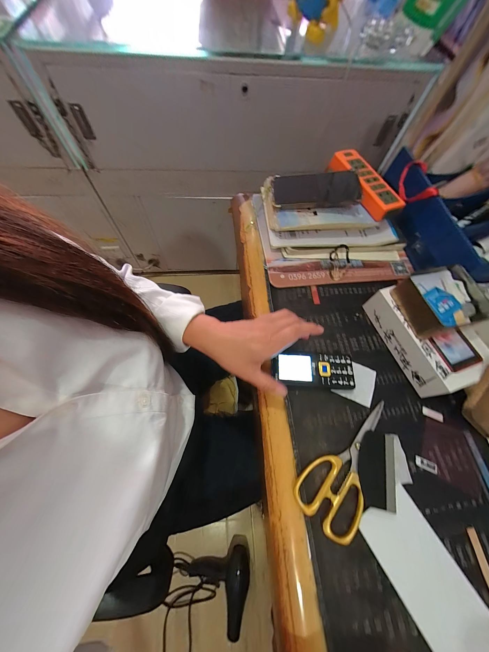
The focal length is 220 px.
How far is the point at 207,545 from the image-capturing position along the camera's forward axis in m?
0.844

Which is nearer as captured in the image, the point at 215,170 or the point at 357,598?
the point at 357,598

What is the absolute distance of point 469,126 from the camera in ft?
1.235

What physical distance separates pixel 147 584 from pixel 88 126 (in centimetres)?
106.7

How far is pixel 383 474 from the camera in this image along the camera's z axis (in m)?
0.301

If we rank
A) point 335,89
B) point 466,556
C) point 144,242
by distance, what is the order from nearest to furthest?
1. point 466,556
2. point 335,89
3. point 144,242

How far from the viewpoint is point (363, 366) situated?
14.26 inches

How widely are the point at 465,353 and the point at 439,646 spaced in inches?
13.10

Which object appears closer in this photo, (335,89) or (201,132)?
(335,89)

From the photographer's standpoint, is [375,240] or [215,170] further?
[215,170]

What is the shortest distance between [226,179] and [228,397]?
2.518 ft

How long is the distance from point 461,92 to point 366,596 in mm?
749

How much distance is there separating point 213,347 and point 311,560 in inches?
11.03

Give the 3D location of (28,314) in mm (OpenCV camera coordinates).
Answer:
(-168, -9, 173)

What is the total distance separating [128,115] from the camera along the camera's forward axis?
629 millimetres

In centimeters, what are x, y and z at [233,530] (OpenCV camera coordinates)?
(-4.2, 79.8, 86.8)

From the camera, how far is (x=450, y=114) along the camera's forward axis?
0.378 meters

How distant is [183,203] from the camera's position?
90.2 cm

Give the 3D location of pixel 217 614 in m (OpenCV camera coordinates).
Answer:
(-0.091, 0.974, 0.750)

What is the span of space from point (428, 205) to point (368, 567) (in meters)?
0.569

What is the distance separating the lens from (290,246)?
0.431 m

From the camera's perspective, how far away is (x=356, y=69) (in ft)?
1.926

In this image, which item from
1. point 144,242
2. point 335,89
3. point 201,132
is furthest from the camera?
point 144,242
